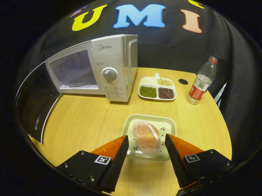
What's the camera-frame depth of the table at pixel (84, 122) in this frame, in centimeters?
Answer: Approximately 27 cm.
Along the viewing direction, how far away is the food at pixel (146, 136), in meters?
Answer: Approximately 0.19 m.
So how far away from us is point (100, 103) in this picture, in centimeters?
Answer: Approximately 33 cm.
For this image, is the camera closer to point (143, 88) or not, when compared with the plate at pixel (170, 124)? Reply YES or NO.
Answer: NO.
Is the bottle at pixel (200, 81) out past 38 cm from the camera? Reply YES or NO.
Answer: NO.
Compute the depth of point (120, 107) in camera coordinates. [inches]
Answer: Approximately 12 in.
